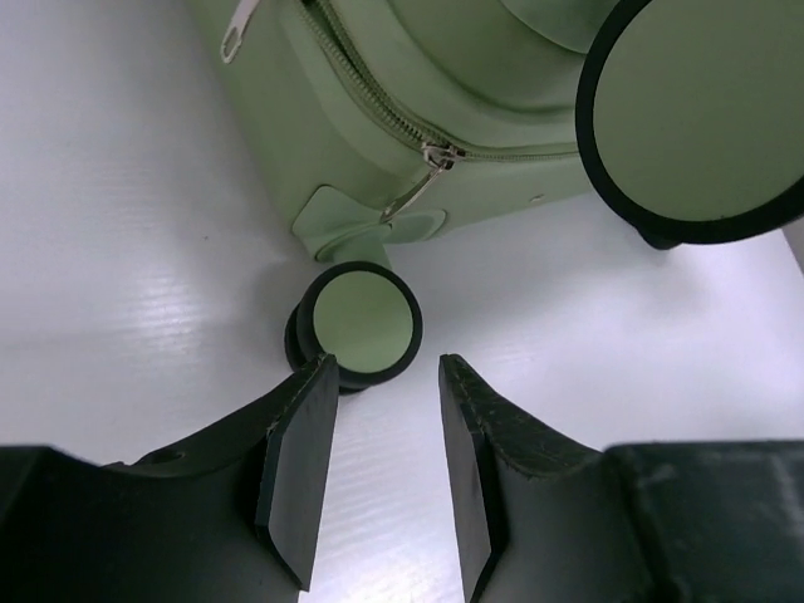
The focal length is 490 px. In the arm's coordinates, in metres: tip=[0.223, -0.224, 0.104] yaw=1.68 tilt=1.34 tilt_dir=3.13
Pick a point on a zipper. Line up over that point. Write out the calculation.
Zipper: at (442, 151)
Spot straight below the gripper: (293, 421)
Error right in the picture ≈ 0.009 m
Error up in the picture ≈ 0.067 m
Picture right, in the arm's axes = (cos(yaw), sin(yaw)) = (cos(1.68), sin(1.68)) = (-0.109, 0.994)
Picture up, in the arm's axes = (-sin(yaw), cos(yaw)) = (-0.994, -0.109)
Move = error right * picture right + error up * picture up = 0.009 * (-0.109, 0.994) + 0.067 * (-0.994, -0.109) = (-0.068, 0.002) m
Target = tip + move = (0.223, -0.224) + (-0.068, 0.002) = (0.155, -0.222) m
Distance to move = sqrt((-0.068)^2 + 0.002^2) = 0.068 m
Lined up already (within 0.02 m)? 0.068 >= 0.02, so no
